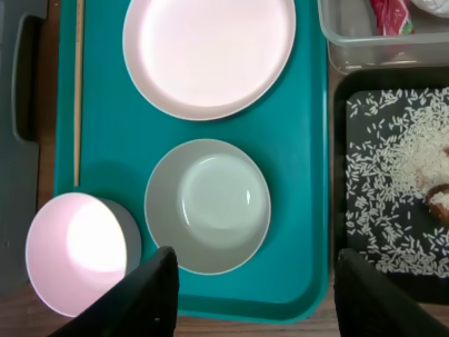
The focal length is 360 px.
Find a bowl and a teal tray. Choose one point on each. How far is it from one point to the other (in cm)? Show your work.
Bowl: at (207, 198), depth ≈ 36.8 cm
Teal tray: at (271, 291), depth ≈ 34.9 cm
Offset across the image ≈ 10.9 cm
Depth offset = 36.8 - 34.9 = 1.9 cm
Straight-line distance = √(offset across the image² + depth offset²) = √(10.9² + 1.9²) = 11.1 cm
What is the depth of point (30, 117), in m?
0.442
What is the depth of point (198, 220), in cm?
36.9
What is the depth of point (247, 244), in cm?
34.7
